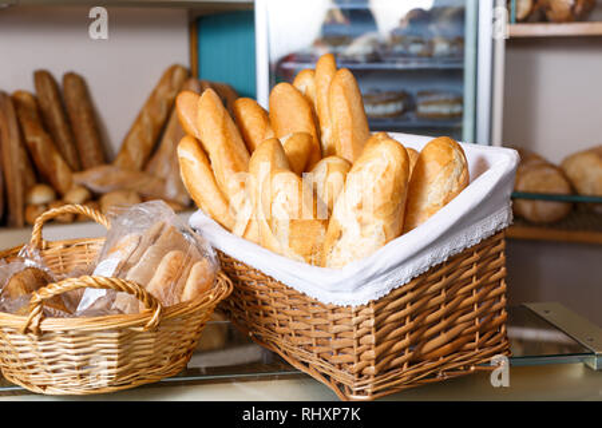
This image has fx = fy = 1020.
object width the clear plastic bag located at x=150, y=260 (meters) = 0.18
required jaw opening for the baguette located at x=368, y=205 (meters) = 0.11
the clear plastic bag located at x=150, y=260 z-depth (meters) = 1.76
